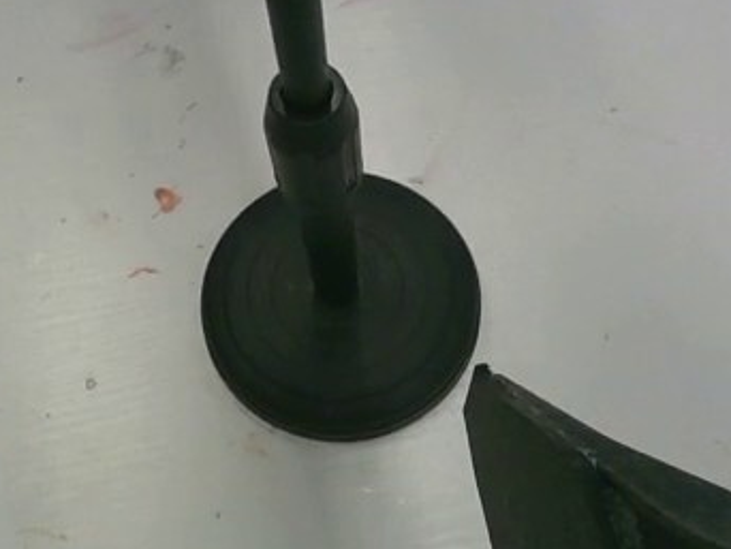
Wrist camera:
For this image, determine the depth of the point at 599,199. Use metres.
Somewhere near 0.356 metres.

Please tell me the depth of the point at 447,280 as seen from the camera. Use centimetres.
Around 33.2 centimetres.

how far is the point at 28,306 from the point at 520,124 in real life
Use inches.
It's about 8.8 inches.

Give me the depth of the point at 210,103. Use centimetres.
Roughly 37.7 centimetres from the viewpoint.

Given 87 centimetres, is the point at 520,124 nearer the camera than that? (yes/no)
yes

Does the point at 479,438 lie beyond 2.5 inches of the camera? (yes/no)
yes

